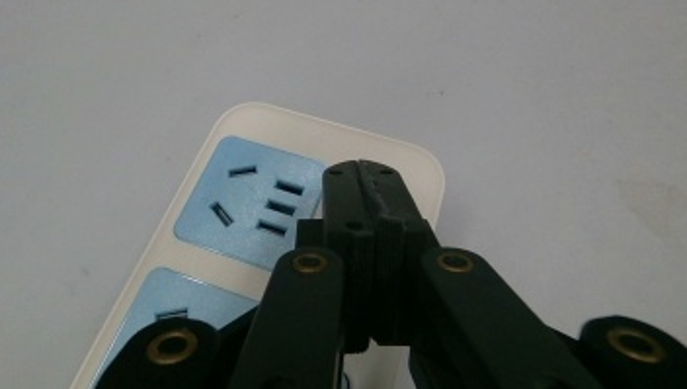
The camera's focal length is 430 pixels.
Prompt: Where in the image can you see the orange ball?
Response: I don't see any orange ball in this image.

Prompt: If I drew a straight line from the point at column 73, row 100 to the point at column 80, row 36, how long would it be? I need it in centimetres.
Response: 4 centimeters

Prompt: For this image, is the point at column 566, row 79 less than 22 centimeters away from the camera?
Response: yes

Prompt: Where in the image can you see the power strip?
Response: column 237, row 245

